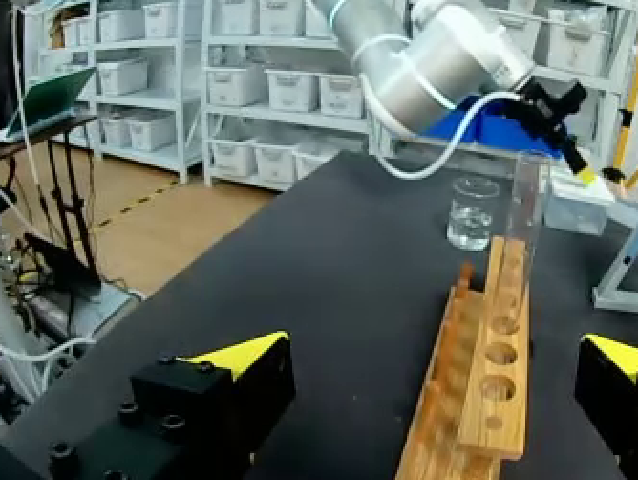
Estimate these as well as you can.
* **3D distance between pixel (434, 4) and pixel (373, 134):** 1.56 meters.
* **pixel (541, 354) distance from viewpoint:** 0.33 meters.
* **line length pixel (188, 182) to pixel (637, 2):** 2.86 meters.
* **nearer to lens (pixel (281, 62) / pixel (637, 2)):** Pixel (637, 2).
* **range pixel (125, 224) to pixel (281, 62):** 1.44 meters.
